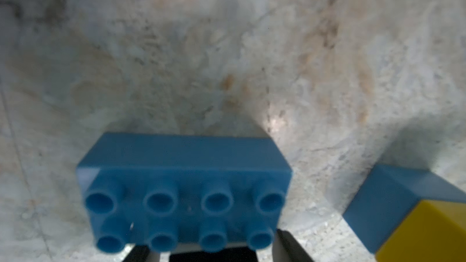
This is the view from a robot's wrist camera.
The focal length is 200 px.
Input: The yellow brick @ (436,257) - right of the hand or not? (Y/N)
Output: Y
